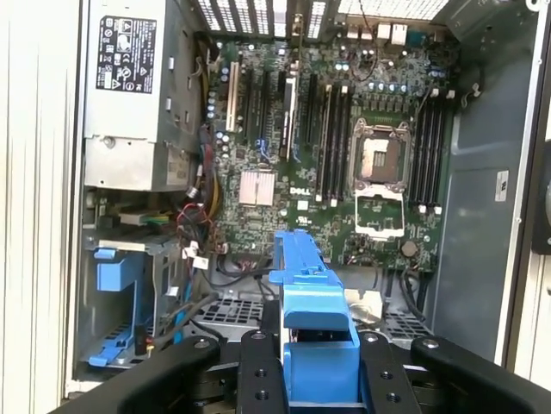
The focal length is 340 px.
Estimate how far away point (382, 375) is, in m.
0.09
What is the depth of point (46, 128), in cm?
47.4
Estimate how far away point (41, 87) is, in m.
0.47
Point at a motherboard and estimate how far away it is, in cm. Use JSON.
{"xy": [333, 129], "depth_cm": 44.5}
